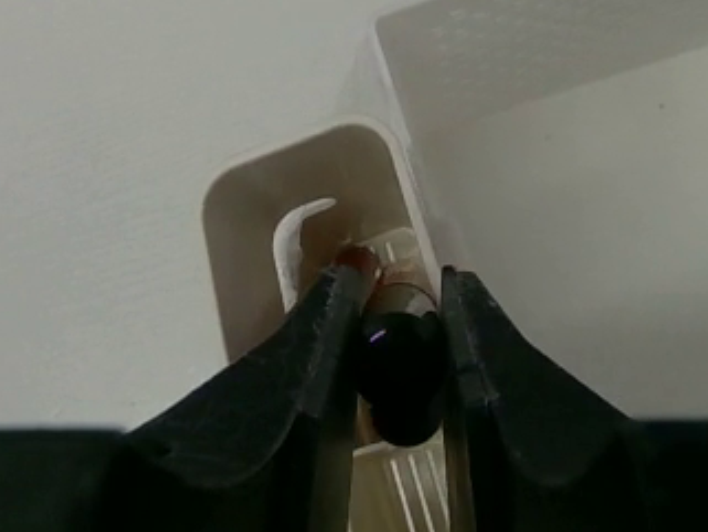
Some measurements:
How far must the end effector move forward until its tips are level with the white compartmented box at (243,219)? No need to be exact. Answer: 0.03 m
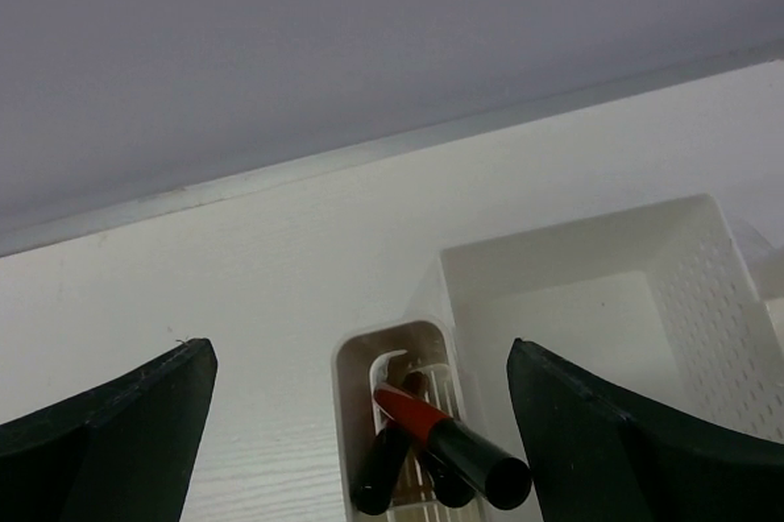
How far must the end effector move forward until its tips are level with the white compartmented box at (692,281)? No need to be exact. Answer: 0.08 m
